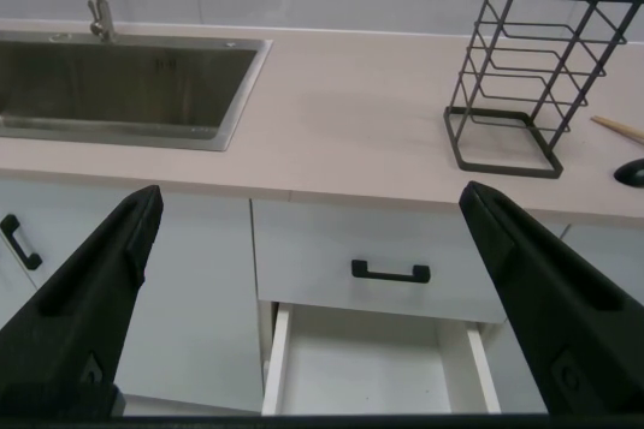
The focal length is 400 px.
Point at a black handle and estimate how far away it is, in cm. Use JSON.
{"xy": [11, 224], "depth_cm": 54.4}
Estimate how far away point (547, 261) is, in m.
0.094
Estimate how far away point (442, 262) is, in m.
0.515
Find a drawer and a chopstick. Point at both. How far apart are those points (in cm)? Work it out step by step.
Drawer: pixel (361, 362), depth ≈ 72.0 cm
Chopstick: pixel (620, 127), depth ≈ 55.0 cm
Offset across the image ≈ 50.9 cm
Depth offset = 72.0 − 55.0 = 17.0 cm
Distance = √(offset across the image² + depth offset²) = √(50.9² + 17.0²) = 53.7 cm
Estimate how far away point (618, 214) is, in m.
0.422
